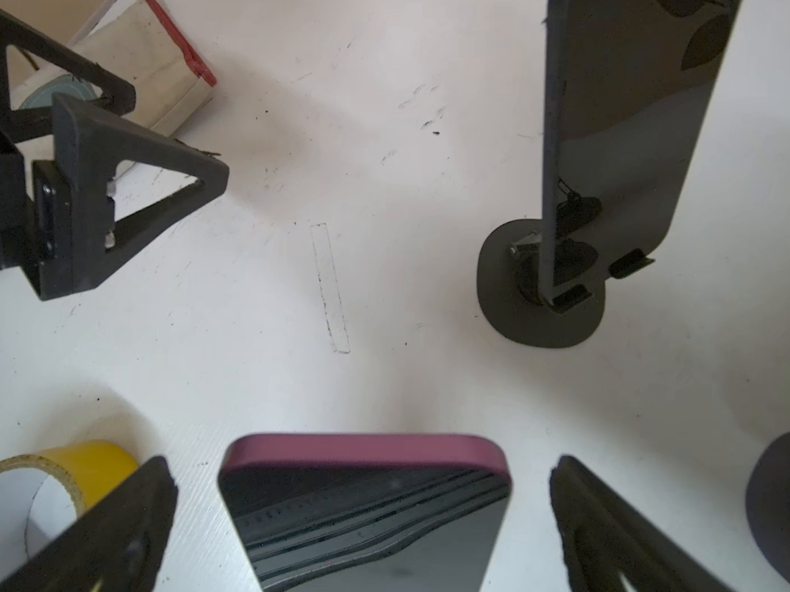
**Question:** Say how far the tool tip is from the phone at (366, 519).
**Answer:** about 0.008 metres

